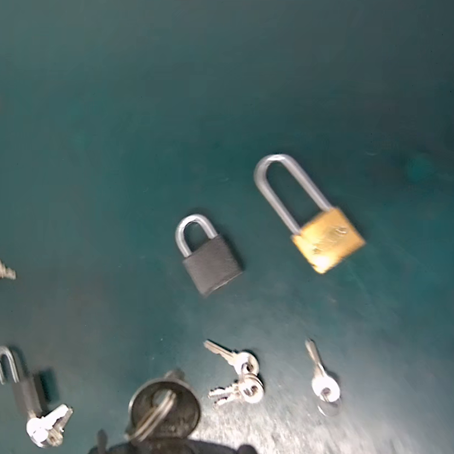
in the frame, does the dark grey padlock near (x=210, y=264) sit left or right of the key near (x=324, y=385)? Format: JSON
Answer:
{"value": "left"}
Is the width of the dark grey padlock under 61 mm? Format: JSON
Answer:
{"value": true}
Ignoring horizontal offset, is the dark grey padlock down or up from the key in the frame? Format: JSON
Answer:
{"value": "up"}
